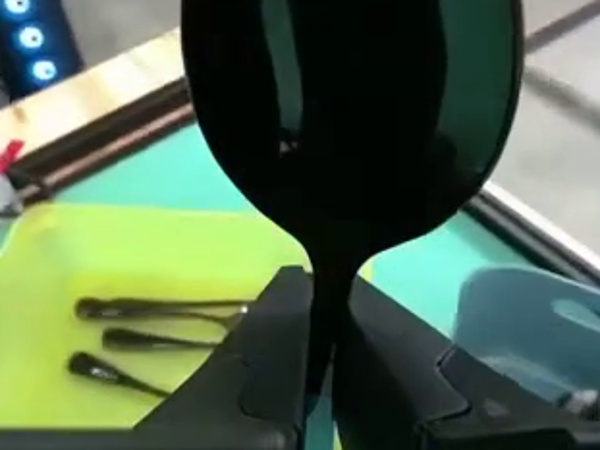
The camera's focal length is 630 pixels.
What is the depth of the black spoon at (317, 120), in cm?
8.9
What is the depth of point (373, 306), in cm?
8.9
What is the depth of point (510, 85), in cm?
8.5
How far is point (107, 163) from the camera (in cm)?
56.9
